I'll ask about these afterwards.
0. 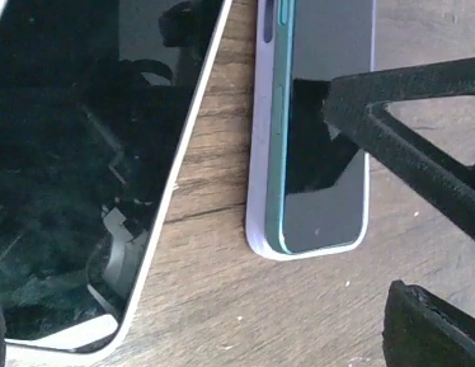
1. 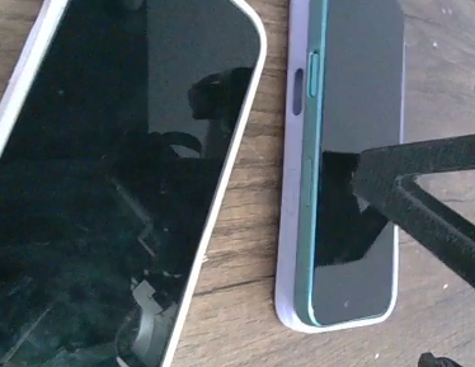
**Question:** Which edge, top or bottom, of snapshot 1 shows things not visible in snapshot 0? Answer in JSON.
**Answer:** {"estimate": "top"}

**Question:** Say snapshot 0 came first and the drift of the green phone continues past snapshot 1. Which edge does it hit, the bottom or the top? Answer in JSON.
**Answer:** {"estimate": "the bottom"}

